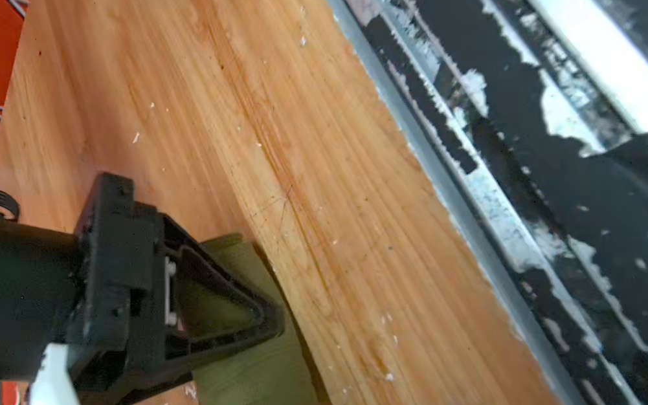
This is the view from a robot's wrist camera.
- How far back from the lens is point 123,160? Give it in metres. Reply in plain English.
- Point 123,160 sits 0.341 m from the camera.
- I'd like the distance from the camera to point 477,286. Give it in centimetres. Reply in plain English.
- Point 477,286 lies at roughly 17.1 cm from the camera.
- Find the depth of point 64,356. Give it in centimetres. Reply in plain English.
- Seen from the camera, point 64,356 lies at a depth of 13.1 cm.
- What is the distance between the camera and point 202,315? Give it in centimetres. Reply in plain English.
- Relative to the camera, point 202,315 sits at a depth of 19.4 cm.
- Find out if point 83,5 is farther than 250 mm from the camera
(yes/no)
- Yes.
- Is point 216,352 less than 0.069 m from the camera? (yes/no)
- No.
